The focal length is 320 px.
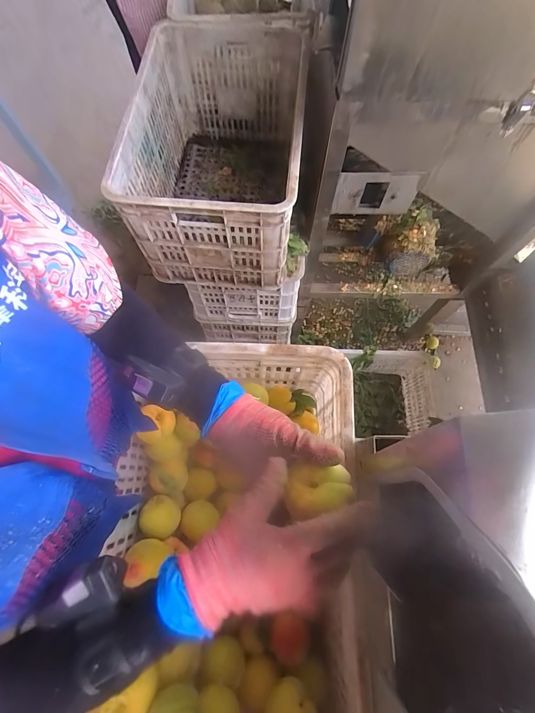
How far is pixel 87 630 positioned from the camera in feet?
0.79

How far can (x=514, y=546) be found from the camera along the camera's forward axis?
0.14m

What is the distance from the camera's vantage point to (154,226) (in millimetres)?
650

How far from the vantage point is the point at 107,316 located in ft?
1.10

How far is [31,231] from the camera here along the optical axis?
0.733 feet

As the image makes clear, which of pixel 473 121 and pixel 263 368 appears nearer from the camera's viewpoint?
pixel 263 368

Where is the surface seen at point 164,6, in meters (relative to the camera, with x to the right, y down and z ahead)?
(-0.254, -0.860, 0.805)

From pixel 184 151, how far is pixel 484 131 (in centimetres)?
74.8

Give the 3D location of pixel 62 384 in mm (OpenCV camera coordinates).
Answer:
(-155, 21, 235)

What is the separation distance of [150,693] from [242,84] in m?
1.19

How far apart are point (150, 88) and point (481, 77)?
79.0 cm

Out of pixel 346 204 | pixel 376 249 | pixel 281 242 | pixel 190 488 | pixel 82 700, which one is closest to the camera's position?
pixel 82 700

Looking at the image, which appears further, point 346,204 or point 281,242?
point 346,204

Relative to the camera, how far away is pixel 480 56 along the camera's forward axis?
761 millimetres

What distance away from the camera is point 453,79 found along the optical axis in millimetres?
824

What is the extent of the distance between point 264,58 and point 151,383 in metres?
0.86

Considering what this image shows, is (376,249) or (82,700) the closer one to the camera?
(82,700)

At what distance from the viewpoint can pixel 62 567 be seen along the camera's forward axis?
26.3 centimetres

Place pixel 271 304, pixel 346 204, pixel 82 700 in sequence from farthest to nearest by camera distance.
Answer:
pixel 271 304
pixel 346 204
pixel 82 700

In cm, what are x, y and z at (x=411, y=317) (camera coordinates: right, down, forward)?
(70.0, -18.6, 157.1)

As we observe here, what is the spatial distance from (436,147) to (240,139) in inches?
21.20

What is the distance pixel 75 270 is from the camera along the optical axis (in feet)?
0.88

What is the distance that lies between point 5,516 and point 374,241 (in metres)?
1.13
